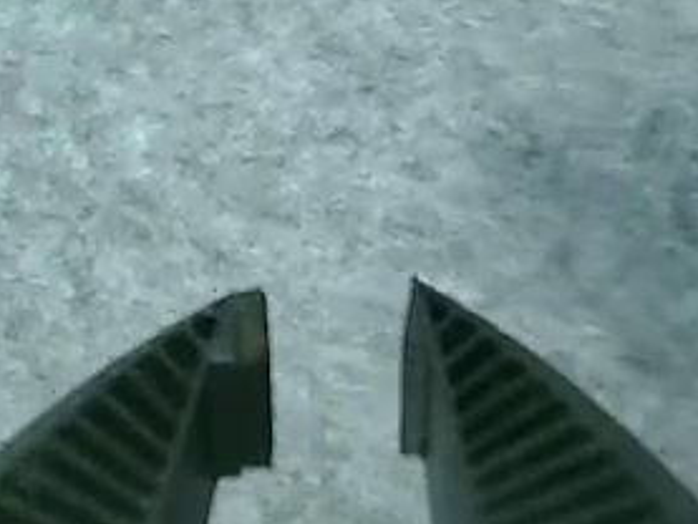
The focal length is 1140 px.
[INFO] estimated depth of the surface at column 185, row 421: 4.1in
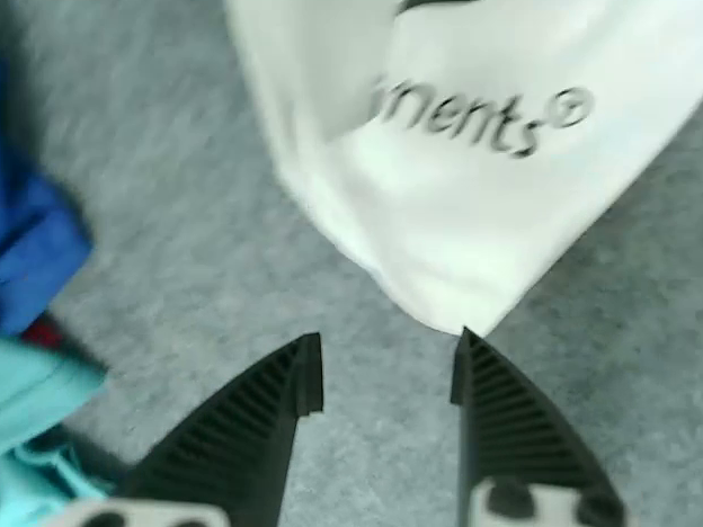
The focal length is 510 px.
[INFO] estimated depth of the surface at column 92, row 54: 6.8in
